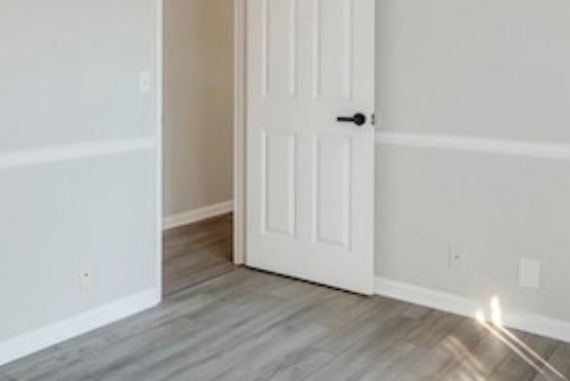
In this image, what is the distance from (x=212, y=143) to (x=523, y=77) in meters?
2.72

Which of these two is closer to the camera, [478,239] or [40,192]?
[40,192]

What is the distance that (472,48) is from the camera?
334 cm

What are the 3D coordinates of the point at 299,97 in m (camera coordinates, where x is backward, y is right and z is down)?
(-3.72, 0.07, -0.54)

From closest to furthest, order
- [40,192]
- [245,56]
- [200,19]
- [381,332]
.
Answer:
[40,192] < [381,332] < [245,56] < [200,19]

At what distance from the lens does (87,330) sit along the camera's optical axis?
3.02 meters

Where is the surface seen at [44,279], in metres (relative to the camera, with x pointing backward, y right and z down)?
(-2.77, -1.07, 0.40)

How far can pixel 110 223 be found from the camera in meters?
3.08

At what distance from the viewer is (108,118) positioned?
2982 millimetres

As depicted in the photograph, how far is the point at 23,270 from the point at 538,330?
241 centimetres

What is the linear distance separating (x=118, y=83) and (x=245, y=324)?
134 cm

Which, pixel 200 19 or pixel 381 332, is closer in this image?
pixel 381 332

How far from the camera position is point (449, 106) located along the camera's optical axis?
3448 mm

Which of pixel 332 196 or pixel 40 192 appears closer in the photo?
pixel 40 192

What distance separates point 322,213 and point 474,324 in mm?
914

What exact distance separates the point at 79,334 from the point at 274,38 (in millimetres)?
1960

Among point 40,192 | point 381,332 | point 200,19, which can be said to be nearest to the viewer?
point 40,192

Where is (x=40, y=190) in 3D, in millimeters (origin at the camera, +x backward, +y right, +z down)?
(-2680, -1075, 7)

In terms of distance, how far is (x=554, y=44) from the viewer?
3.15 m

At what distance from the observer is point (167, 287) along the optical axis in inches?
145

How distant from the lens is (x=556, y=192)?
327 centimetres

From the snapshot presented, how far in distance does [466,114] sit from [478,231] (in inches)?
23.2

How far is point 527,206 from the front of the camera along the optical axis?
3.34 metres
